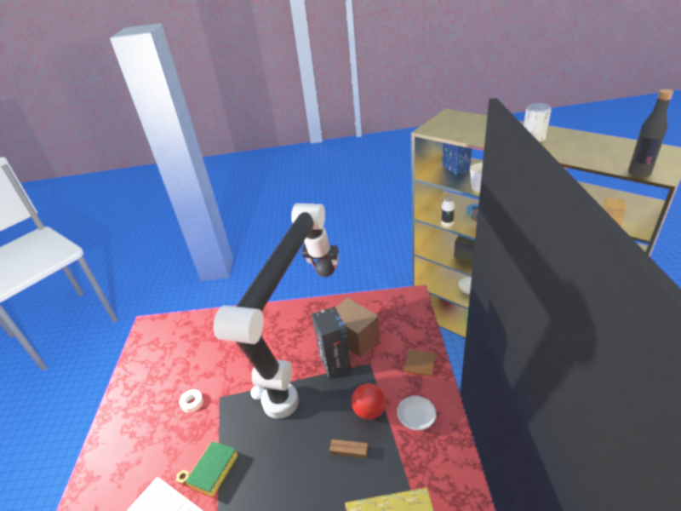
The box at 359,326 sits 1252 mm from the camera.
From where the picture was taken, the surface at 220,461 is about 1062 mm away.
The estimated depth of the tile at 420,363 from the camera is 1250 mm.
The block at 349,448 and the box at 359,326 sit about 315 mm from each other.
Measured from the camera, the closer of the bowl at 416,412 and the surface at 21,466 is the bowl at 416,412.
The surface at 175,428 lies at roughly 1172 mm from the camera.
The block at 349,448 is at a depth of 1067 mm.
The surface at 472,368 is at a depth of 1641 mm.
